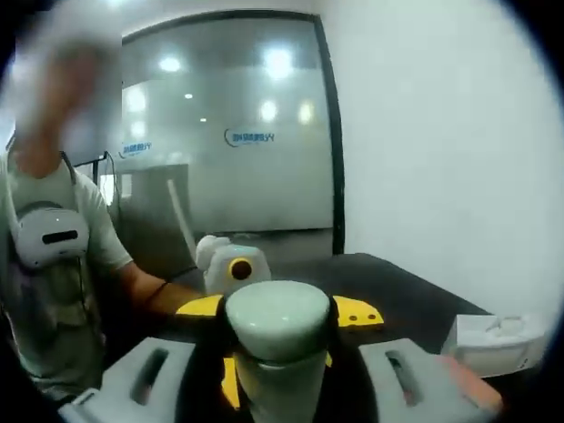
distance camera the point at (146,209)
0.816 m
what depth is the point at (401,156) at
0.500 m
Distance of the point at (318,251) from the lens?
0.961 m
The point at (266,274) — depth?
0.198 m
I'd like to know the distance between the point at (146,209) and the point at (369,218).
1.060 m
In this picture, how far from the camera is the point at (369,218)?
0.706 m
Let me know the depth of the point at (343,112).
0.831 m
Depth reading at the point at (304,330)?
0.072 m
